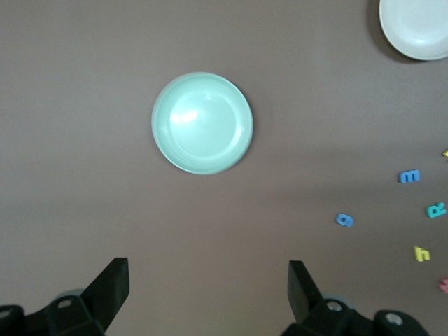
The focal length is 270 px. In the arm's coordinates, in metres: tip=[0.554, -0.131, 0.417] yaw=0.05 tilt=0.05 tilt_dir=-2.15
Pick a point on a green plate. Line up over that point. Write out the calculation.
Green plate: at (202, 123)
Where the gripper would land: (226, 174)
Error right in the picture ~ -0.050 m
Error up in the picture ~ 0.111 m
Picture right, in the arm's axes = (cos(yaw), sin(yaw)) = (cos(0.05), sin(0.05)) = (0.999, 0.050)
Picture up, in the arm's axes = (-sin(yaw), cos(yaw)) = (-0.050, 0.999)
Move = error right * picture right + error up * picture up = -0.050 * (0.999, 0.050) + 0.111 * (-0.050, 0.999) = (-0.056, 0.108) m
Target = tip + move = (0.554, -0.131) + (-0.056, 0.108) = (0.498, -0.023) m
Distance to move = sqrt((-0.056)**2 + 0.108**2) = 0.122 m
Lined up before the move (within 0.02 m)? 0.122 >= 0.02, so no
